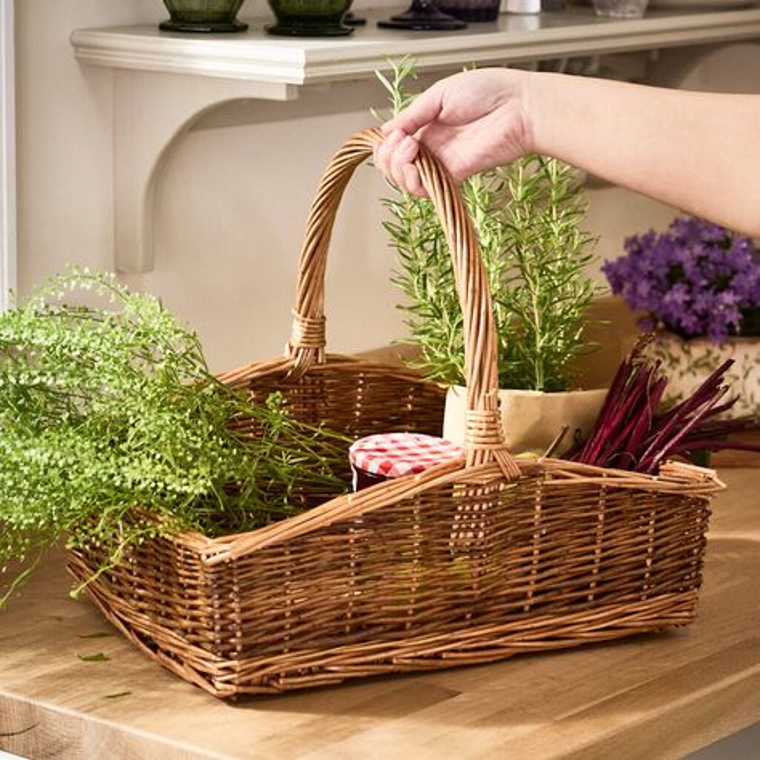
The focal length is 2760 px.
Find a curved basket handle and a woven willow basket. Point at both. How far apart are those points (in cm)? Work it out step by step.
Curved basket handle: pixel (464, 278), depth ~ 178.5 cm
Woven willow basket: pixel (411, 529), depth ~ 178.2 cm
Gap across the image ~ 16.6 cm
Depth gap = 178.5 - 178.2 = 0.3 cm
Distance = sqrt(gap across the image**2 + depth gap**2) = sqrt(16.6**2 + 0.3**2) = 16.6 cm
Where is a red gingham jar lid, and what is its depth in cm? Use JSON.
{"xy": [400, 454], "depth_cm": 188.7}
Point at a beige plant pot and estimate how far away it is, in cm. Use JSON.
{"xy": [531, 416], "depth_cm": 204.7}
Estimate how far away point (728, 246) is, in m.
2.617
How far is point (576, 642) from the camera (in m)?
1.882
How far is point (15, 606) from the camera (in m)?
1.935
